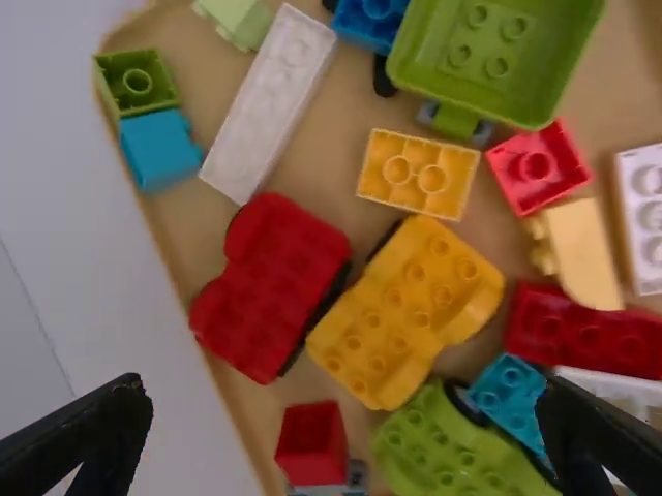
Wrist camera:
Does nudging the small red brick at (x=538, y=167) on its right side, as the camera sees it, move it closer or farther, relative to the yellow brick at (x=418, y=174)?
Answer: Closer
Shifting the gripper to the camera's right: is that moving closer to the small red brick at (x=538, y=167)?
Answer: Yes
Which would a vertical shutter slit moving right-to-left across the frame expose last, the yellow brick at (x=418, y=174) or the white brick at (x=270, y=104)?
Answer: The white brick
